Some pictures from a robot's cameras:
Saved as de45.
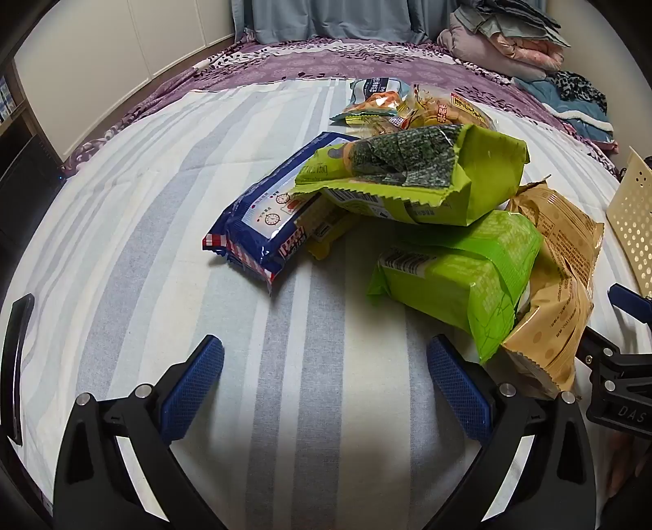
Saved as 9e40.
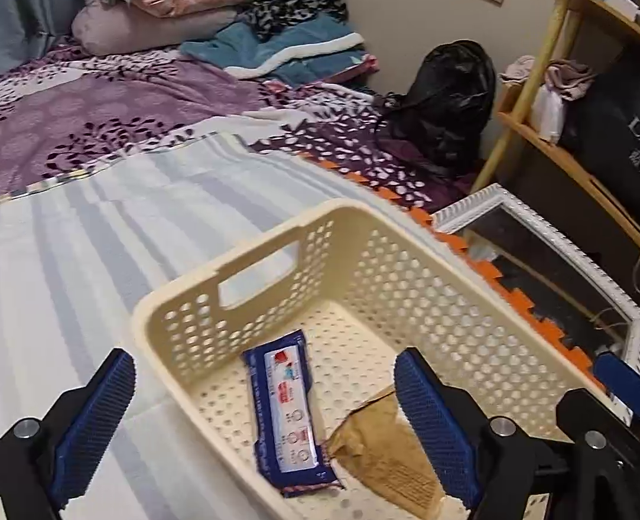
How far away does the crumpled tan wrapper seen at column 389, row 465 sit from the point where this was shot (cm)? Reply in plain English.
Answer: From the viewpoint of this photo, the crumpled tan wrapper seen at column 389, row 465 is 21 cm away.
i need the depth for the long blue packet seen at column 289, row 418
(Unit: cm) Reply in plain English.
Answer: From the lens, the long blue packet seen at column 289, row 418 is about 22 cm away.
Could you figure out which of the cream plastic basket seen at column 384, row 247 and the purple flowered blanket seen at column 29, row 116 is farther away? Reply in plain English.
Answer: Comparing the purple flowered blanket seen at column 29, row 116 and the cream plastic basket seen at column 384, row 247, the more distant object is the purple flowered blanket.
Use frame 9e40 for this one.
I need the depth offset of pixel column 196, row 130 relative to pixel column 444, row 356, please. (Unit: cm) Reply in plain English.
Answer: The depth offset of pixel column 196, row 130 relative to pixel column 444, row 356 is 41 cm.
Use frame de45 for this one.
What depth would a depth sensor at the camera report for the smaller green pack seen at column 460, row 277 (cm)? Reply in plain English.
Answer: The camera depth at the smaller green pack seen at column 460, row 277 is 8 cm.
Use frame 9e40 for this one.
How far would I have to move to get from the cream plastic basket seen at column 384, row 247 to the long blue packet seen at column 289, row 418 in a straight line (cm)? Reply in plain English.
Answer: The straight-line distance between the cream plastic basket seen at column 384, row 247 and the long blue packet seen at column 289, row 418 is 14 cm.
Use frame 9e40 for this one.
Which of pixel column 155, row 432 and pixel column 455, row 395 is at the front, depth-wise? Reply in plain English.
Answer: Weighing pixel column 155, row 432 against pixel column 455, row 395 for camera distance, the nearer is pixel column 455, row 395.
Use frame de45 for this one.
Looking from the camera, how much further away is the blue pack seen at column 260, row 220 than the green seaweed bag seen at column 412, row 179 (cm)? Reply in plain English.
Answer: Subtracting the depth of the green seaweed bag seen at column 412, row 179 from that of the blue pack seen at column 260, row 220 gives 4 cm.
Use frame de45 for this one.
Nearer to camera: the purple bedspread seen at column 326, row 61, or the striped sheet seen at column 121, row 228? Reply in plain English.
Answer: Between the purple bedspread seen at column 326, row 61 and the striped sheet seen at column 121, row 228, the lens is nearest to the striped sheet.
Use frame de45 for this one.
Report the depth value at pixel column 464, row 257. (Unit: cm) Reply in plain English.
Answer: Looking through the camera, pixel column 464, row 257 is about 8 cm away.
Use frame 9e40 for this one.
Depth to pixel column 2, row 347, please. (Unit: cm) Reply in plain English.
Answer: The depth of pixel column 2, row 347 is 22 cm.
